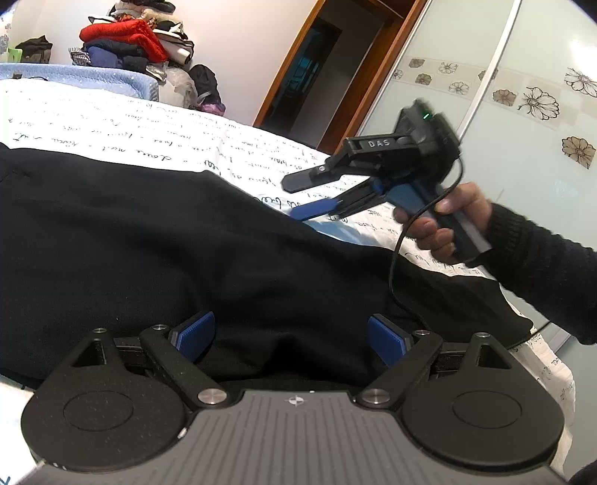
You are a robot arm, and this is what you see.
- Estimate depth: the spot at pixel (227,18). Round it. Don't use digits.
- six feet
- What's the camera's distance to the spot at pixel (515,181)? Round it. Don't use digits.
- two feet
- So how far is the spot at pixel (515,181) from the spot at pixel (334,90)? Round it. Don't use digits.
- twelve feet
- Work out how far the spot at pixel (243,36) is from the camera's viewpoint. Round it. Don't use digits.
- six feet
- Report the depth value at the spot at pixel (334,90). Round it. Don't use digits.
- twelve feet
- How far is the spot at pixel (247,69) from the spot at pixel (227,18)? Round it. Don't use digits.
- two feet
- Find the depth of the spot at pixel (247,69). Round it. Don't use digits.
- seven feet
